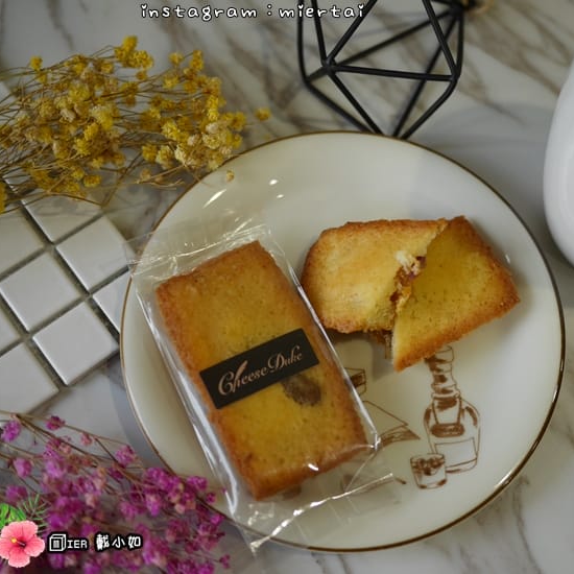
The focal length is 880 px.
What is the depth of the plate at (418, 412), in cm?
33.0
